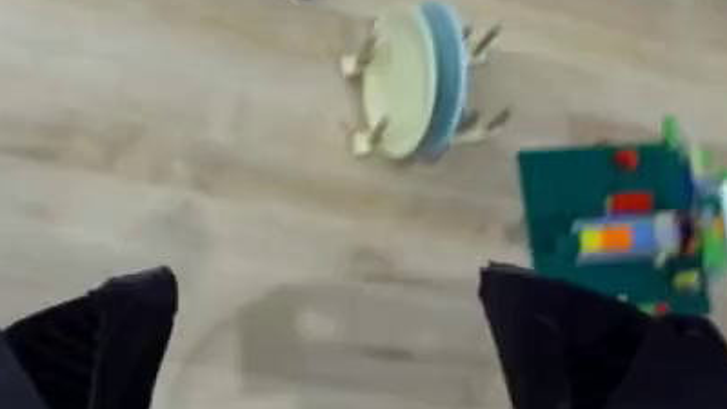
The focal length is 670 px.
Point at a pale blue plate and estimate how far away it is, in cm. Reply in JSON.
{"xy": [438, 15], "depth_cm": 47.3}
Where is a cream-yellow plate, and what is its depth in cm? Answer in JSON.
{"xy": [398, 79], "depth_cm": 49.8}
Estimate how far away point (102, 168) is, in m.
0.523
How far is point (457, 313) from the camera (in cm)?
55.2
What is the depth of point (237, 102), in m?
0.547
